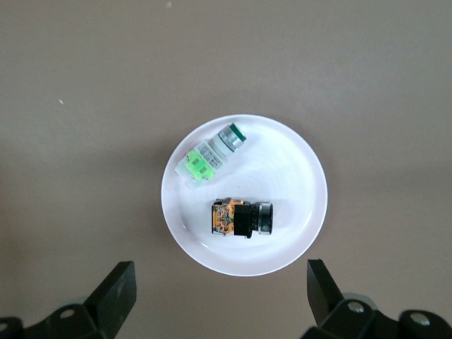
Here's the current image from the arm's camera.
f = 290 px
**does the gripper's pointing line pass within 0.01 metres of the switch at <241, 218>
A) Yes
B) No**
B) No

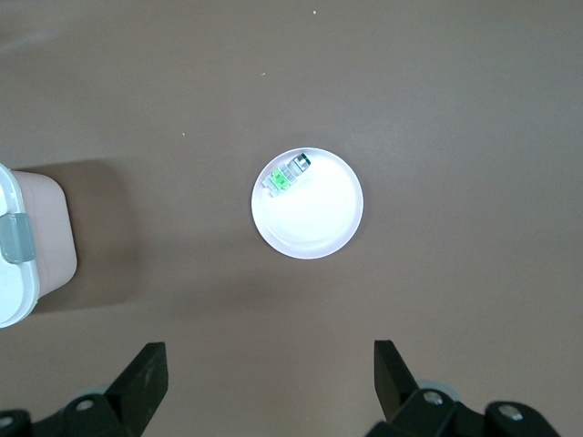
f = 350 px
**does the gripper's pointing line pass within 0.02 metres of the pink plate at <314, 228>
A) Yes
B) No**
B) No

